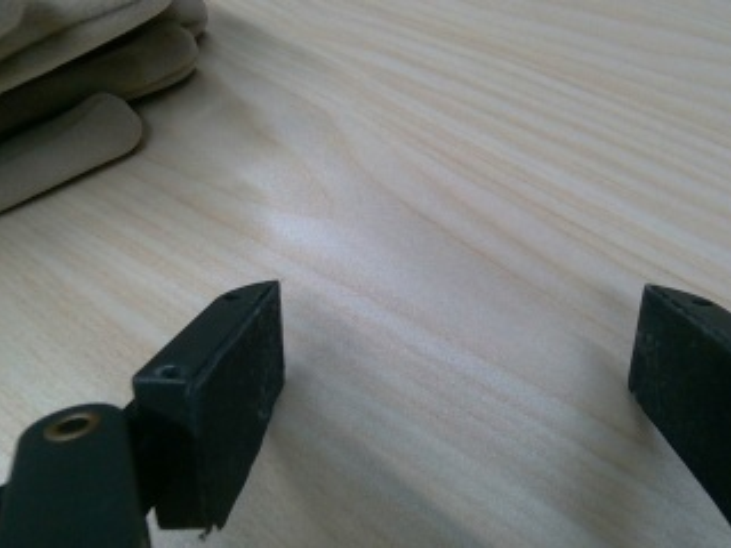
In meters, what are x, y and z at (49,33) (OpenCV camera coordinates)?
(-0.072, -0.056, 0.120)

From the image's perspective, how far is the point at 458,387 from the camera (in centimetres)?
10.5

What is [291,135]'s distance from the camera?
0.473ft

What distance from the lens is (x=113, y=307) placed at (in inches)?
4.71

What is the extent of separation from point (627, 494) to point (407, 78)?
0.127m

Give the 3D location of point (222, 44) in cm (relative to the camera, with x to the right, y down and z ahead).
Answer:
(-4.6, -7.5, 16.6)

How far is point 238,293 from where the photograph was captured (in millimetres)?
84

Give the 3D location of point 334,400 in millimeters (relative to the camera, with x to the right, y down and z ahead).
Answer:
(-6, 27, 105)

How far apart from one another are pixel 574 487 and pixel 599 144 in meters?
0.094

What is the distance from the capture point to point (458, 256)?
121 mm

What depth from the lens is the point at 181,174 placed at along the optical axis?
0.139m

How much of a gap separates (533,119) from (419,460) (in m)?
0.102

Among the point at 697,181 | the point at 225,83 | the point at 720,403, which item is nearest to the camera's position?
the point at 720,403

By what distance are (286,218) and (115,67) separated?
6.6 centimetres

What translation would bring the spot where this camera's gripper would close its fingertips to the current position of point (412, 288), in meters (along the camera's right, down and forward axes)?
(-0.007, -0.003, 0.006)

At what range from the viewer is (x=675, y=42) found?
0.157 metres

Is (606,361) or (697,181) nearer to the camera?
(606,361)

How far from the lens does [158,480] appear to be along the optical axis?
0.063 m

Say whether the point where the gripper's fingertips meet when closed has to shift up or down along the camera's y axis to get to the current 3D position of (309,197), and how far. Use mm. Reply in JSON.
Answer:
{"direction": "up", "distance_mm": 27}

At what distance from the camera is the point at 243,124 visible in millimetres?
147

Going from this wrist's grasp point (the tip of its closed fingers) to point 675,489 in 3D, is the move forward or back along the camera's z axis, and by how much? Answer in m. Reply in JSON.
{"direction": "back", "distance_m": 0.019}

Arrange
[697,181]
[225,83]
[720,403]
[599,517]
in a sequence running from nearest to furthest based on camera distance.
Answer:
[720,403] < [599,517] < [697,181] < [225,83]

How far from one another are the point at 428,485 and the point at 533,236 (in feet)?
0.213

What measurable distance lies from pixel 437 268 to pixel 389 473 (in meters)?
0.048

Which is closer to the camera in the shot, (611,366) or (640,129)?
(611,366)

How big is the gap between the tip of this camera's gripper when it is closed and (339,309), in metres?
0.025
